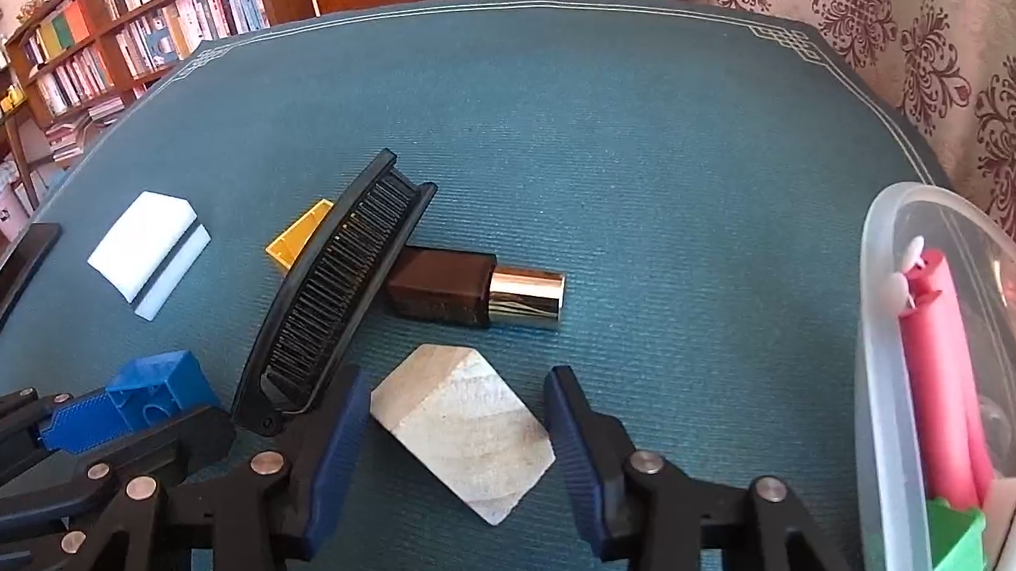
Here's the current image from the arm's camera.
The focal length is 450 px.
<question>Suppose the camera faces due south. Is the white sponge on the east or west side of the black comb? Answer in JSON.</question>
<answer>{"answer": "east"}</answer>
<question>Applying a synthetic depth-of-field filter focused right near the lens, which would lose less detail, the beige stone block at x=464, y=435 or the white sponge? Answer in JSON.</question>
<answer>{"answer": "the beige stone block"}</answer>
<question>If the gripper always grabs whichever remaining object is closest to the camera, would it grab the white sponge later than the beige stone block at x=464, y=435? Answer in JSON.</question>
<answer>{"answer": "yes"}</answer>
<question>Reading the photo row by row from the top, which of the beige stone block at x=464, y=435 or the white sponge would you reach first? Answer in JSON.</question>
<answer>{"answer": "the white sponge"}</answer>
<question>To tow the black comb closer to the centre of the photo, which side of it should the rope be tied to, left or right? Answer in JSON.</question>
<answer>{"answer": "right"}</answer>
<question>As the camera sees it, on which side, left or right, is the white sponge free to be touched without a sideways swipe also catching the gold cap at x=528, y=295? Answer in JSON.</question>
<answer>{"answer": "left"}</answer>
